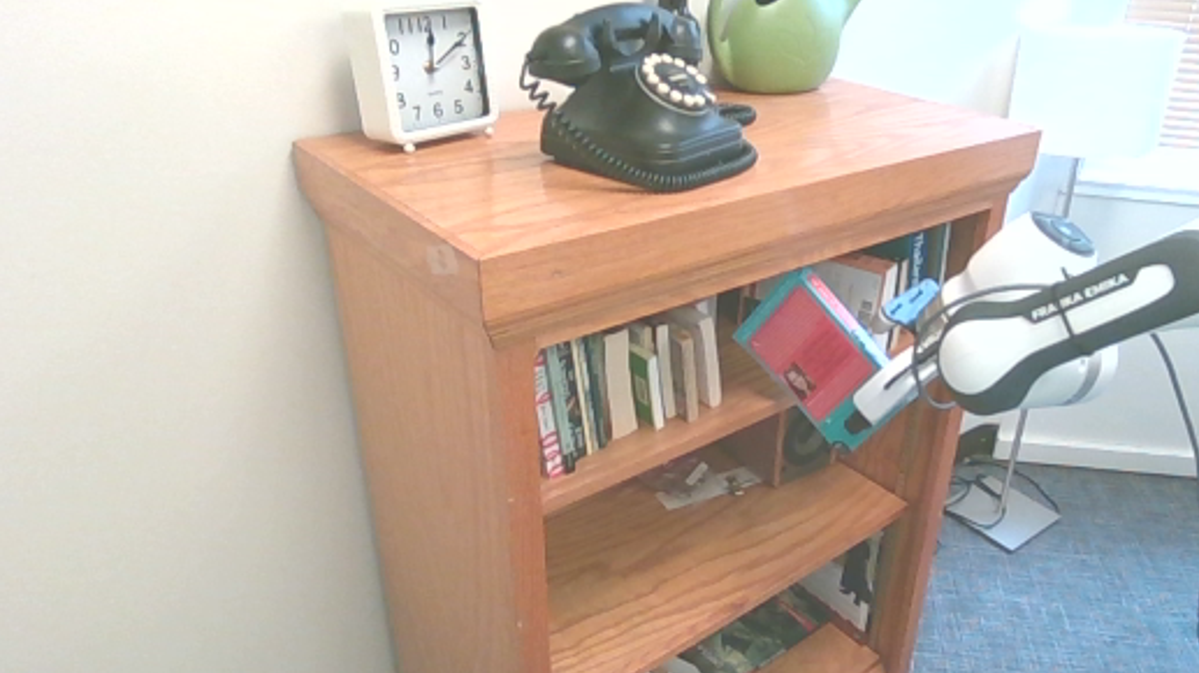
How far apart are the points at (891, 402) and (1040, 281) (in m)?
0.18
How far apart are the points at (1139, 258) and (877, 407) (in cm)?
31.2
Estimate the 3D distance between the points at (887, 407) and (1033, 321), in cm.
21.3
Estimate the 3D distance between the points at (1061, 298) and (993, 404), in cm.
10.7
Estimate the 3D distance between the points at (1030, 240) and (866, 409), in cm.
23.1
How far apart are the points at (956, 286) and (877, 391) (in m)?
0.13
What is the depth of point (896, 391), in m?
0.93
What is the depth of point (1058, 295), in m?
0.74
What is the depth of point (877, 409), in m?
0.94
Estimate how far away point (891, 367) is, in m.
0.93
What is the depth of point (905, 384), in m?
0.92
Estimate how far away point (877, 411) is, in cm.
94.6
